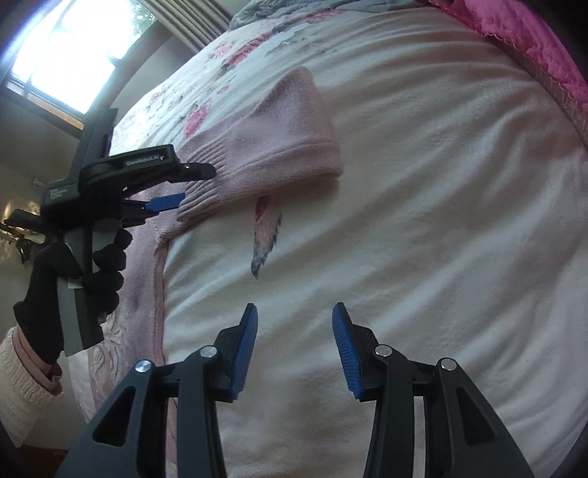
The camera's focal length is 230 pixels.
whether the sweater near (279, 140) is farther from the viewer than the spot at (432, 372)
yep
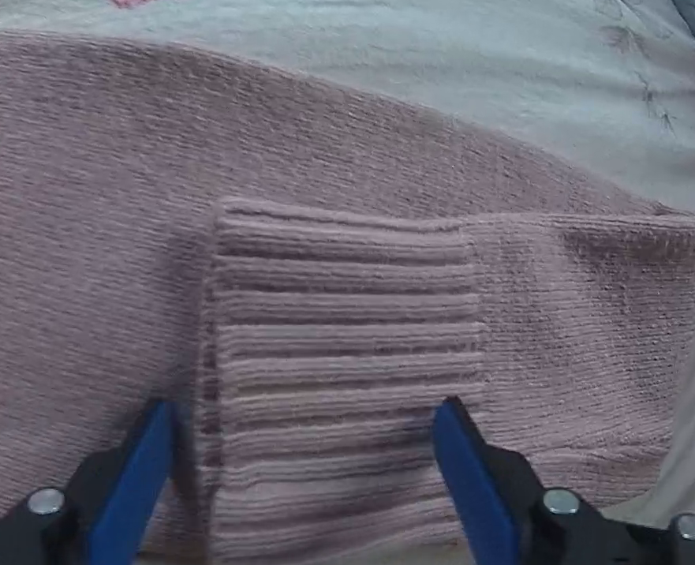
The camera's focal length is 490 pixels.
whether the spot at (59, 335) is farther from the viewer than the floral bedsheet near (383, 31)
nope
